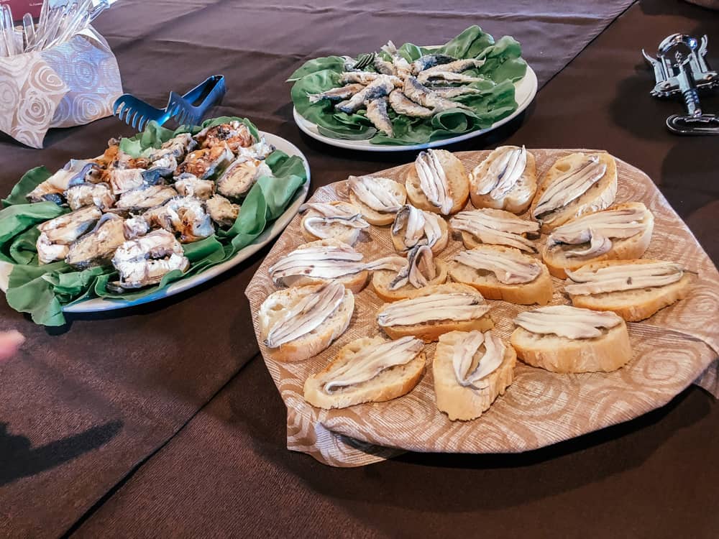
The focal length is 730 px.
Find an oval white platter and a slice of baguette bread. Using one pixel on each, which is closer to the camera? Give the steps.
Oval white platter: pixel (364, 145), depth: about 89.1 cm
Slice of baguette bread: pixel (633, 297), depth: about 60.4 cm
Comparison: 60.4 < 89.1
Closer to the camera: slice of baguette bread
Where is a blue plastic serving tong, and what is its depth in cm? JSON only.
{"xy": [174, 106], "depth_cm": 95.4}
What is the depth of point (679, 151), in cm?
81.6
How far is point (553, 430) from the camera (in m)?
0.546
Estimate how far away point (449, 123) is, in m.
0.881
